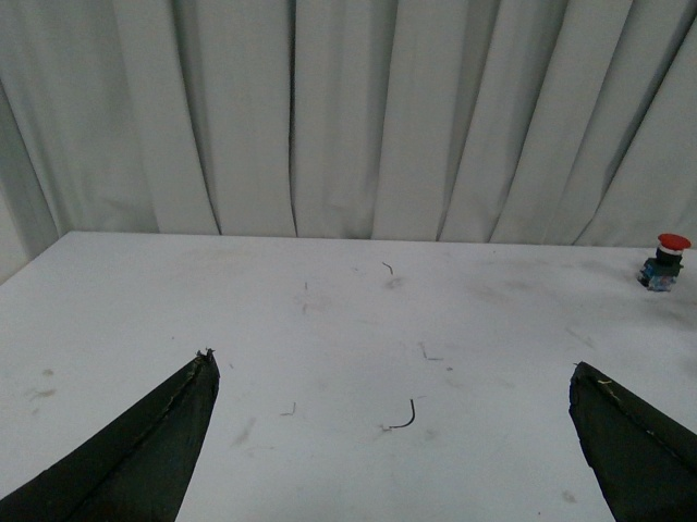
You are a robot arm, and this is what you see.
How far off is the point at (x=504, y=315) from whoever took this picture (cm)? About 55.0 centimetres.
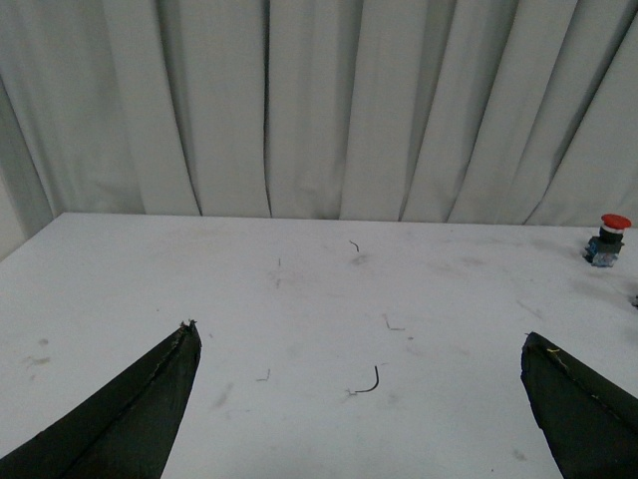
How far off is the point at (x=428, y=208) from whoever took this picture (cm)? About 69.0 centimetres.
